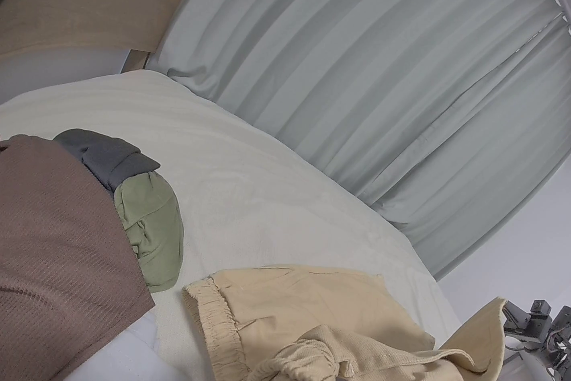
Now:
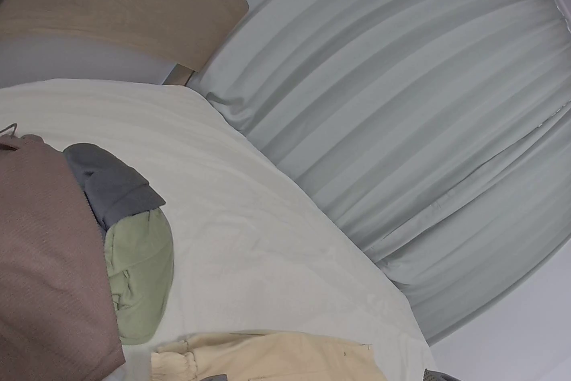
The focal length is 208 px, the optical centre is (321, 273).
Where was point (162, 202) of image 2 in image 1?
[157, 165]
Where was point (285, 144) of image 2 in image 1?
[258, 102]
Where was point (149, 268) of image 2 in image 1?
[161, 217]
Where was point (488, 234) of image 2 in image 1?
[479, 163]
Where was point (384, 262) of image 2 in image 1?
[379, 204]
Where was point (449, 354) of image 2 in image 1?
[457, 288]
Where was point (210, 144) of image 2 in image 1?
[185, 114]
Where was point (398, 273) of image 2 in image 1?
[394, 213]
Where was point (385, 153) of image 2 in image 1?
[362, 93]
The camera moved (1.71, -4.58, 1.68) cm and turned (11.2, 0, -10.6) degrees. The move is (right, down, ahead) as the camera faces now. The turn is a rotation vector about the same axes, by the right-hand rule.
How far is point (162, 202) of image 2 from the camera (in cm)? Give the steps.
In image 1: (157, 165)
Lens distortion: too large to triangulate
Estimated depth ≈ 22.5 cm
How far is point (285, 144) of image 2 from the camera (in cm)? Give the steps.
In image 1: (258, 102)
Lens distortion: too large to triangulate
Estimated depth ≈ 92.5 cm
